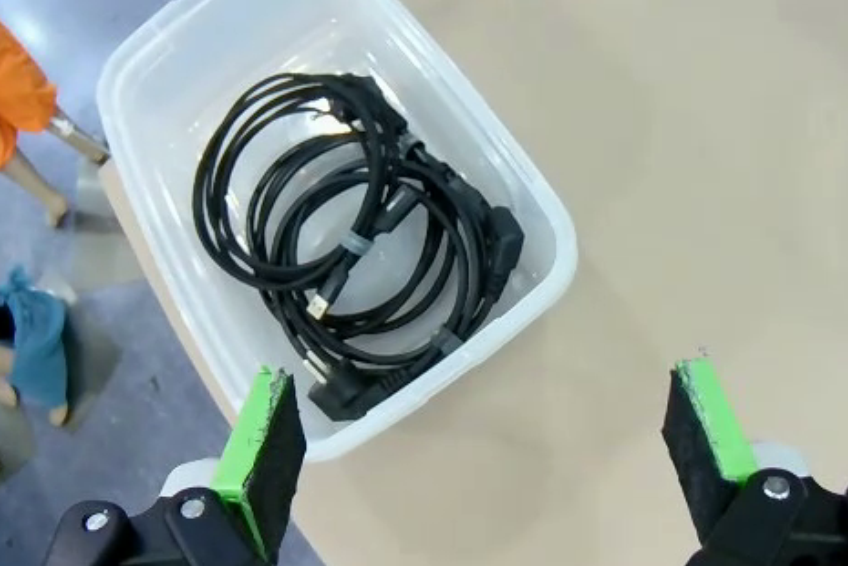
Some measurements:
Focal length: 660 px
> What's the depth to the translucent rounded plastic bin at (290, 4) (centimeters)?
The camera is 48.9 cm from the translucent rounded plastic bin at (290, 4).
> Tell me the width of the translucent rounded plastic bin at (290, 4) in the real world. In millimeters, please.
About 213 mm.
